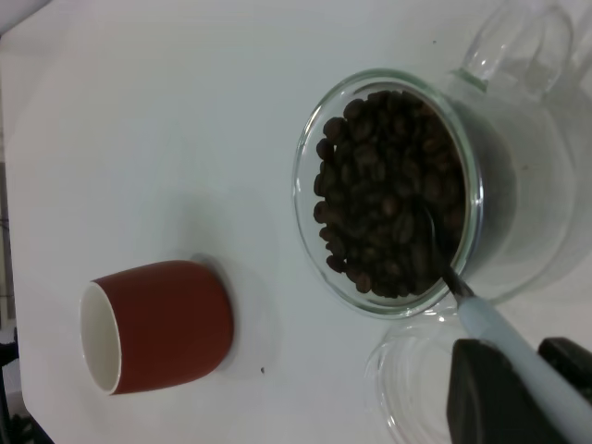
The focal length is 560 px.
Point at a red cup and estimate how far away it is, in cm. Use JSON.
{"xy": [157, 328], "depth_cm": 37.1}
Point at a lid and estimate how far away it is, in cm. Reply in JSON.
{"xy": [408, 369], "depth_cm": 29.2}
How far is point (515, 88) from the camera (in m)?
0.23
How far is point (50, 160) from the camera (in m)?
0.69
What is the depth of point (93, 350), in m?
0.41
